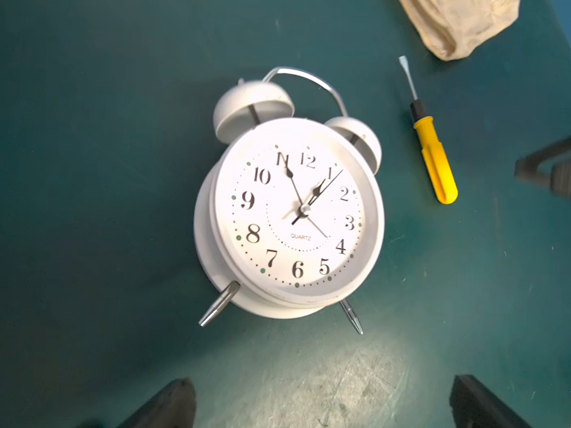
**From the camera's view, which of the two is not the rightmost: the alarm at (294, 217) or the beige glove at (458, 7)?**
the alarm

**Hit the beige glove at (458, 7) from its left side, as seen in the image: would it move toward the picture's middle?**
no

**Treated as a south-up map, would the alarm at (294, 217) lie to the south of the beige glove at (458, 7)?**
no

